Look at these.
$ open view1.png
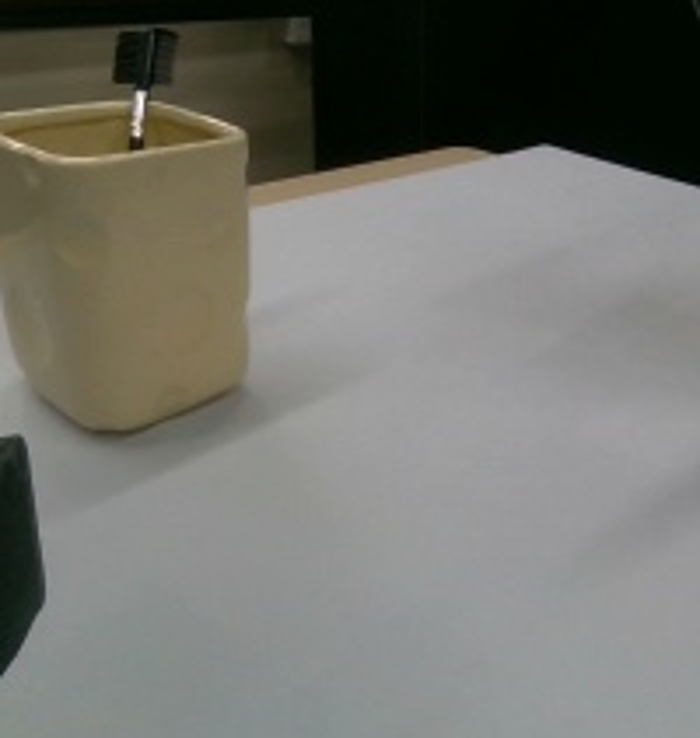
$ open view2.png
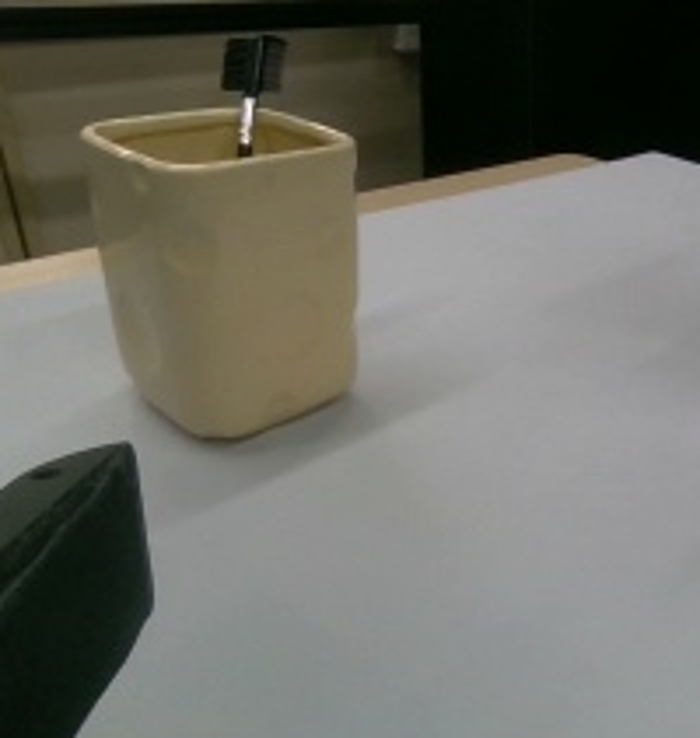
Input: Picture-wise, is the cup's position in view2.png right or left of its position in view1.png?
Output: right
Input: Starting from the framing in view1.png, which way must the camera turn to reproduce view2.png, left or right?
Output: left
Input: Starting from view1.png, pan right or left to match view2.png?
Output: left
